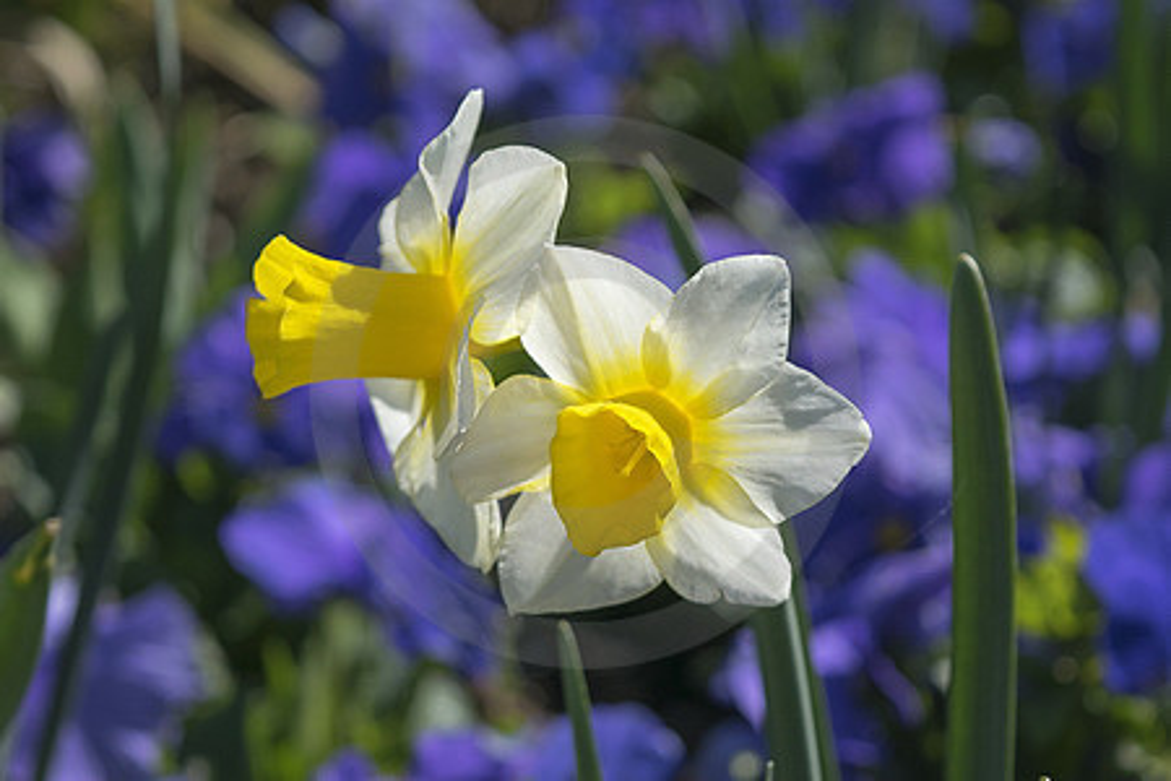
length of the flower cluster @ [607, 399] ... 0.083 meters
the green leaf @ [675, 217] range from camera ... 0.360 meters
